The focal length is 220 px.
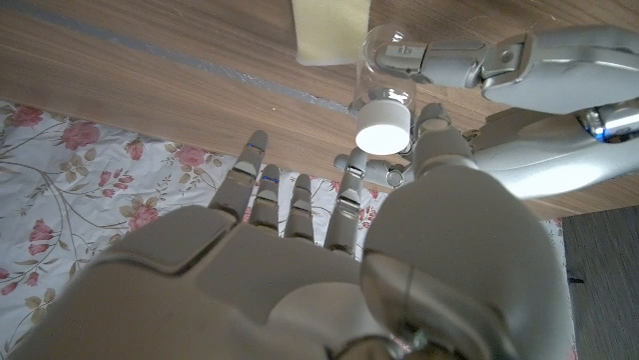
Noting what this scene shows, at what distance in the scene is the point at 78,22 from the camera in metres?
0.262

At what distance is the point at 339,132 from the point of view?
0.403 metres

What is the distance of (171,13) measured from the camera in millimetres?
241

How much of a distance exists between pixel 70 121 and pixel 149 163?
165mm

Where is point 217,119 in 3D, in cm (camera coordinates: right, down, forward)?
(-19.5, -11.6, 40.7)

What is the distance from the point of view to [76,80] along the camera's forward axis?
0.353 m

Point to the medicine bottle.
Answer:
(384, 61)

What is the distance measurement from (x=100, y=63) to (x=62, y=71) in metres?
0.083

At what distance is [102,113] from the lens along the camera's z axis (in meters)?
0.429

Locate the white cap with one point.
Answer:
(384, 127)

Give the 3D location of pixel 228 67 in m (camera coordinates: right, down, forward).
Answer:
(-0.128, -0.150, 0.299)

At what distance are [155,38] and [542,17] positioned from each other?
0.416m

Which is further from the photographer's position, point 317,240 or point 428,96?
point 317,240

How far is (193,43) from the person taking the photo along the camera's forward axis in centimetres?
27.1

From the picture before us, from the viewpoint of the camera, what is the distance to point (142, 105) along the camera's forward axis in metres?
0.392

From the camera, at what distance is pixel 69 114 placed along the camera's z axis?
1.457 ft

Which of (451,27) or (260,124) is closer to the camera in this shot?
(451,27)

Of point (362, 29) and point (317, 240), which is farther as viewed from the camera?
point (317, 240)

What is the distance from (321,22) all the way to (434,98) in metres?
0.187
